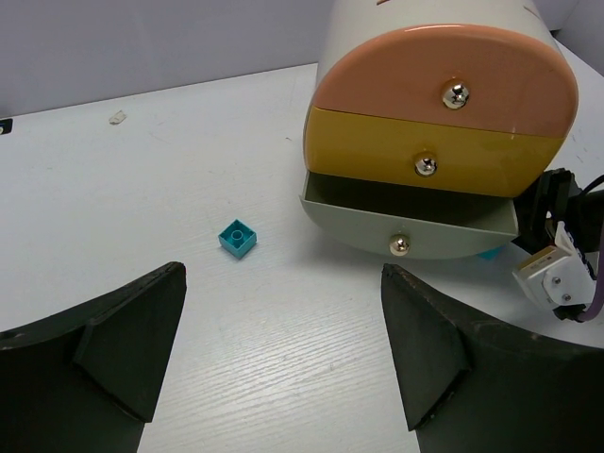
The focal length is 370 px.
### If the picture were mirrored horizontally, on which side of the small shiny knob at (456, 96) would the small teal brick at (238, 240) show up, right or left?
Right

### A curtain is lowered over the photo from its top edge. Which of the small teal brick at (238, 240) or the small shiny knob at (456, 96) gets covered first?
The small shiny knob

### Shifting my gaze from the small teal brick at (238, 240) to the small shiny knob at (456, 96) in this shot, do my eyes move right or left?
Right

